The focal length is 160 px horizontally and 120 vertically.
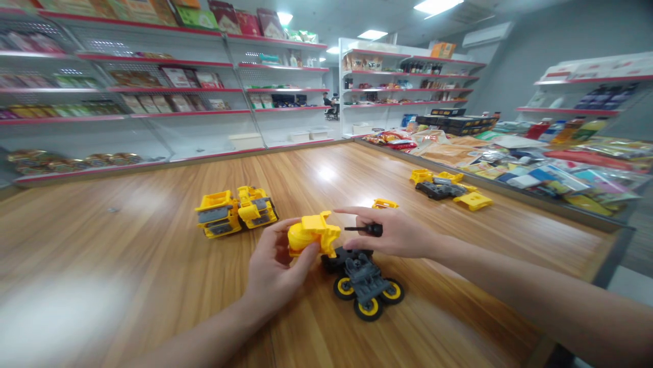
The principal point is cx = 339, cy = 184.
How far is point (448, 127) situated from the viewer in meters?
0.80

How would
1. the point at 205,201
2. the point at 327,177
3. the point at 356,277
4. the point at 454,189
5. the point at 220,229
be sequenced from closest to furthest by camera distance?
1. the point at 356,277
2. the point at 220,229
3. the point at 205,201
4. the point at 454,189
5. the point at 327,177

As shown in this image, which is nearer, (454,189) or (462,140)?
(454,189)

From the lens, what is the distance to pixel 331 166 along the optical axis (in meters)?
0.61

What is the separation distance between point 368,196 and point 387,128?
3841 mm

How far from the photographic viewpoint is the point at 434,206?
1.267ft

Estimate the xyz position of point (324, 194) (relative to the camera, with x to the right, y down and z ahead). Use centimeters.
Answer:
(-4.0, 3.7, 43.6)

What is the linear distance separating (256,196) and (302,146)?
23.82 inches

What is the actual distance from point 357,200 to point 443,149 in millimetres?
503

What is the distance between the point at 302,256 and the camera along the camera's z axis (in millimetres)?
188

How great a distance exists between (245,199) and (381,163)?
501mm

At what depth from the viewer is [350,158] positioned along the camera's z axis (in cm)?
67.7

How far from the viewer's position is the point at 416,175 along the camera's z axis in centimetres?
47.4

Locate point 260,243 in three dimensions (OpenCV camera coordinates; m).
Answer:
(-0.093, 0.092, 0.187)

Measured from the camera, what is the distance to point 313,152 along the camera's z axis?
2.480ft

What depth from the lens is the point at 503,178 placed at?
0.46m

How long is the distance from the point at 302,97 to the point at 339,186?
2737 millimetres

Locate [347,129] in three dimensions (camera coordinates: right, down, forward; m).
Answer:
(0.167, -1.443, 3.123)

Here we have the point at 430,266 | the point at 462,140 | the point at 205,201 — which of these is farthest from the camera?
the point at 462,140

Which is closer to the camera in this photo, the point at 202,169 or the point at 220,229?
the point at 220,229

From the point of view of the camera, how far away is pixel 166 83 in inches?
65.33

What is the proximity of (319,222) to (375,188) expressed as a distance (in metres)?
0.29

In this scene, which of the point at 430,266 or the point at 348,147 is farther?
the point at 348,147
